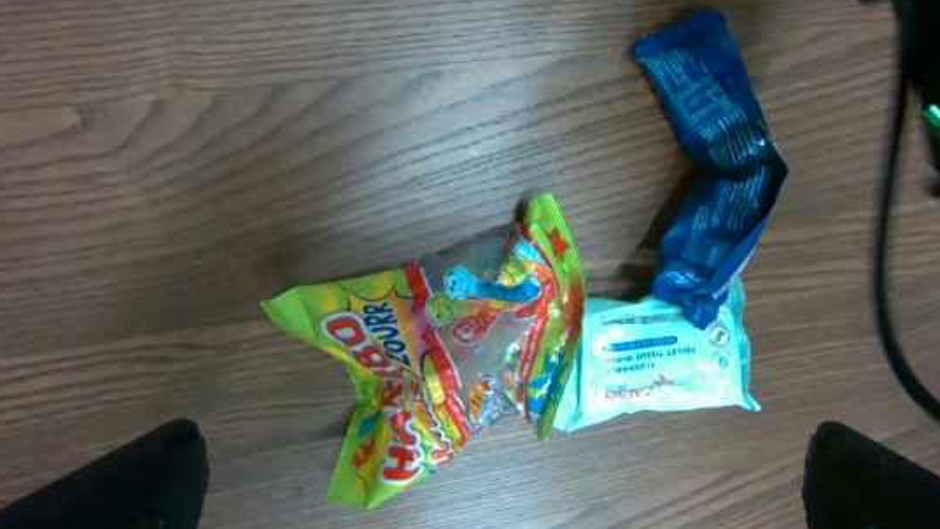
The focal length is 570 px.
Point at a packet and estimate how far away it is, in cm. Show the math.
Pixel: (657, 365)
Endpoints: (644, 299), (656, 410)
Span in pixels = sqrt((656 - 644)^2 + (410 - 299)^2) = 112 px
Actual span ≈ 6.6 cm
Distance = focal length * actual span / span in pixels = 570 * 6.6 / 112 = 33.6 cm
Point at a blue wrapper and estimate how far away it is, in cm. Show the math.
Pixel: (692, 60)
Endpoints: (702, 11), (725, 299)
Span in pixels = sqrt((725 - 702)^2 + (299 - 11)^2) = 289 px
Actual span ≈ 16.8 cm
Distance = focal length * actual span / span in pixels = 570 * 16.8 / 289 = 33.1 cm
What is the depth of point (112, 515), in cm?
7.4
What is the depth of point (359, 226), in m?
0.32
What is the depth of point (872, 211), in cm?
38.4
